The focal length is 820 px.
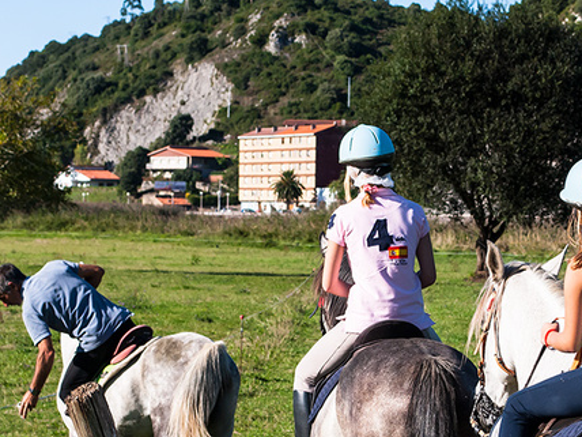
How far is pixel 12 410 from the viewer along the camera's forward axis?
11.3 metres

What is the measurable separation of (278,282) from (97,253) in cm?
1400

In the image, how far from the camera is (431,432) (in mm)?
3905

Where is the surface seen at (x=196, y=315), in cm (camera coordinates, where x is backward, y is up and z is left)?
(-1908, -226, 220)

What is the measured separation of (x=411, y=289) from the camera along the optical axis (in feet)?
15.8

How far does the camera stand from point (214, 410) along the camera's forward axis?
6.33 meters

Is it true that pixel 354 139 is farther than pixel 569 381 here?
Yes

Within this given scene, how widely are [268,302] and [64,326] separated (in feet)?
49.2

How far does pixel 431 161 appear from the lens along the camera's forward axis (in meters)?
27.1

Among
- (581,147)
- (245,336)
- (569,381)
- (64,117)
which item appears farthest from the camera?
(64,117)

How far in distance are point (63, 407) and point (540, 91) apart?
2280cm

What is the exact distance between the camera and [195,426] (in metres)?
6.04

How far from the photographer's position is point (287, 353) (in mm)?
15167

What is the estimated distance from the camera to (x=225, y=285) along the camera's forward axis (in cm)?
2619

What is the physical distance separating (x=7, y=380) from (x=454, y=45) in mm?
19462

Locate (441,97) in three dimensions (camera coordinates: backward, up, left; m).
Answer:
(-27.14, 4.00, -4.99)

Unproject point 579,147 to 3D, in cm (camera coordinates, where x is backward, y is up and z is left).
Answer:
(-2683, 233, -955)

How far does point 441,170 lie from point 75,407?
2436 centimetres

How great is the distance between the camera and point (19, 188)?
1309 inches

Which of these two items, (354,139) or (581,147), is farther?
(581,147)

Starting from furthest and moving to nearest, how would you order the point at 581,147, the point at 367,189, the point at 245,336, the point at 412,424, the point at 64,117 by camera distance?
the point at 64,117
the point at 581,147
the point at 245,336
the point at 367,189
the point at 412,424

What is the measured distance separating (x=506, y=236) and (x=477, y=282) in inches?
418

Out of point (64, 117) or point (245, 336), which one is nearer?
point (245, 336)
